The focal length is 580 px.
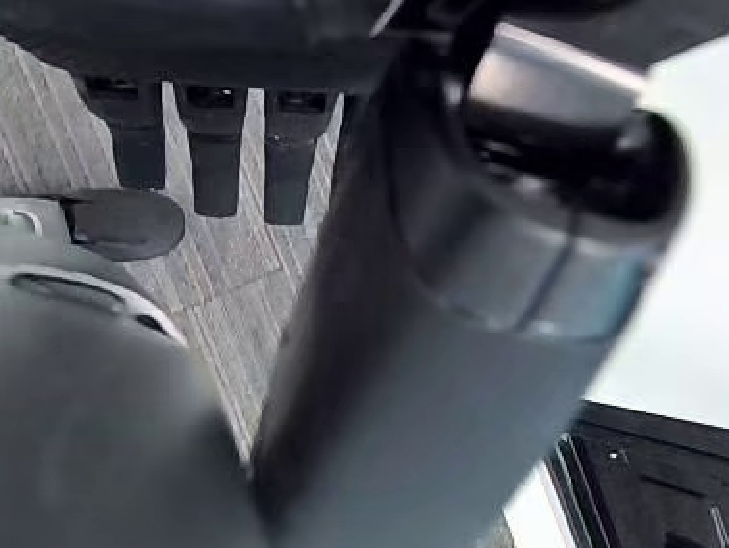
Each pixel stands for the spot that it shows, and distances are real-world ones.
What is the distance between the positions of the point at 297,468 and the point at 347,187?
38 mm

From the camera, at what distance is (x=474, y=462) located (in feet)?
0.222

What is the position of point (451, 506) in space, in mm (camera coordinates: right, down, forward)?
(10, 27, 73)

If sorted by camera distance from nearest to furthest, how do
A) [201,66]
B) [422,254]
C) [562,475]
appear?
[422,254] → [201,66] → [562,475]

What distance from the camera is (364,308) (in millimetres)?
61

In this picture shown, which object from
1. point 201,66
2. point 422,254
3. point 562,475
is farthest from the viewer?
point 562,475

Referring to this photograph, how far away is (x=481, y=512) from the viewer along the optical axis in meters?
0.074

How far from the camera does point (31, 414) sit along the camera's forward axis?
0.086 meters

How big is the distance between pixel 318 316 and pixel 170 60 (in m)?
0.039

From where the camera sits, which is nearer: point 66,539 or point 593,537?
point 66,539

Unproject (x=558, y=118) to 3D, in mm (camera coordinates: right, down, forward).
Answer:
(18, -15, 57)

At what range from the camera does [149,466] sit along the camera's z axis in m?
0.086

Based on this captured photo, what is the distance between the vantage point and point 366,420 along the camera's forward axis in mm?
67

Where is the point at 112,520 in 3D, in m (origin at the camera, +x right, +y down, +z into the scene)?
(-0.032, 0.031, 0.073)

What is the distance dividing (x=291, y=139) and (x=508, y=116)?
0.076 m

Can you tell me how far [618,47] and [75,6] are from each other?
5.3 cm

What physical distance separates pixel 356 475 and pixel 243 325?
60.5 cm

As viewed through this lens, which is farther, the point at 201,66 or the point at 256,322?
the point at 256,322

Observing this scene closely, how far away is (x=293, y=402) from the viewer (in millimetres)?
74

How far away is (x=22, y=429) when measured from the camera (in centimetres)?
8.1

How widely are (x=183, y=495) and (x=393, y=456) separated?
0.111 ft

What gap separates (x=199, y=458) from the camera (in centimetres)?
9.2

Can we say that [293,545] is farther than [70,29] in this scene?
Yes
